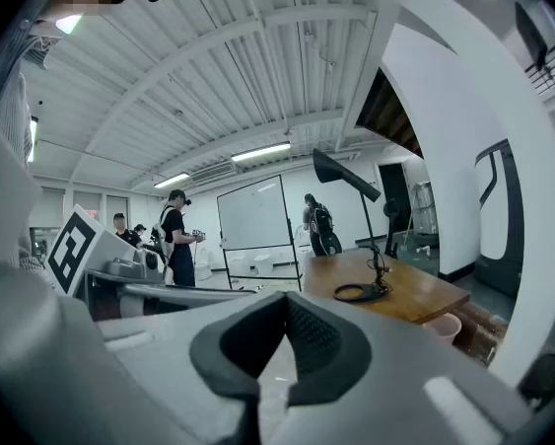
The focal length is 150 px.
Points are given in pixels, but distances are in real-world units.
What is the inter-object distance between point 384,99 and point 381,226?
122.06 inches

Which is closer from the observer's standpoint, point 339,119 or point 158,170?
point 339,119

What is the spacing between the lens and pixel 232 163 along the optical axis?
3416mm

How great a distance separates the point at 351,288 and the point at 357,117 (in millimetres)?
2749

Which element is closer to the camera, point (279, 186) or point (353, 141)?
point (279, 186)

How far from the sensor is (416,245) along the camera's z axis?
82.05 inches

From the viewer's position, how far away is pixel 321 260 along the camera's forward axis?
3.900ft

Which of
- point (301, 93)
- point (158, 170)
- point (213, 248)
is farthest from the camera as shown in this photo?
point (213, 248)

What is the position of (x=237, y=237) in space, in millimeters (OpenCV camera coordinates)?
(-626, 230, 2271)

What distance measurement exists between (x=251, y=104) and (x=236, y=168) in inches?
79.10

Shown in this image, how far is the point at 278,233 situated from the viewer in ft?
6.325

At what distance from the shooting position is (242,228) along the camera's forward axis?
2.212 m

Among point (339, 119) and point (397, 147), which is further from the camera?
point (397, 147)

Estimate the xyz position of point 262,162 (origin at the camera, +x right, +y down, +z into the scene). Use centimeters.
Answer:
(-43.0, -170.0, 403.1)

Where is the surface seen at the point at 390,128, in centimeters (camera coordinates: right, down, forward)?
(213.7, -178.6, 209.0)

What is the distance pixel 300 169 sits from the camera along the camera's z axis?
13.091ft

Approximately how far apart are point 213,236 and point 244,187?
109.56 inches

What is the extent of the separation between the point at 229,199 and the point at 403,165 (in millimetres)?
4739

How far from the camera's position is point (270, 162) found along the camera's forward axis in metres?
4.069

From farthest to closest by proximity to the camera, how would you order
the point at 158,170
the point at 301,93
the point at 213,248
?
the point at 213,248 → the point at 158,170 → the point at 301,93

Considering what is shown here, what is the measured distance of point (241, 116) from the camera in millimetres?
2163

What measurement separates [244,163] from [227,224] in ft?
7.493

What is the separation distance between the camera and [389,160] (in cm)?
345.7
